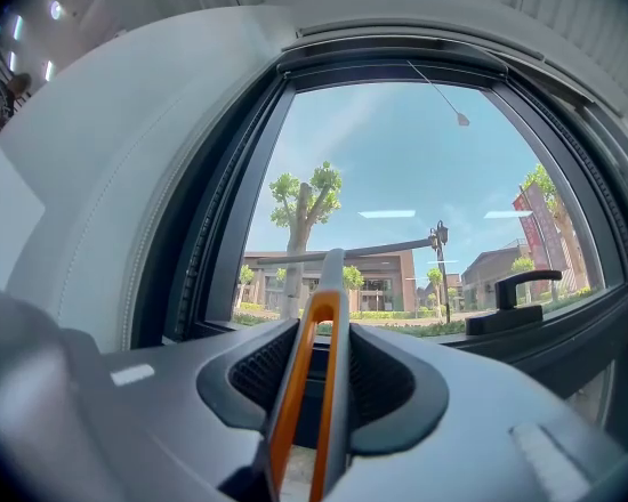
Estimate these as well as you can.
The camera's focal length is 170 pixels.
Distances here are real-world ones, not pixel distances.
Let me check the distance from the spot at pixel (204, 270) to the spot at pixel (222, 119). Round it. Say it as you would aloud.
Twelve inches
Which is further into the scene, the spot at pixel (288, 99) or the spot at pixel (280, 351)?
The spot at pixel (288, 99)
Tell me the distance between the camera and the spot at pixel (204, 270). Round it. Say it as you would aloud.
Nine inches
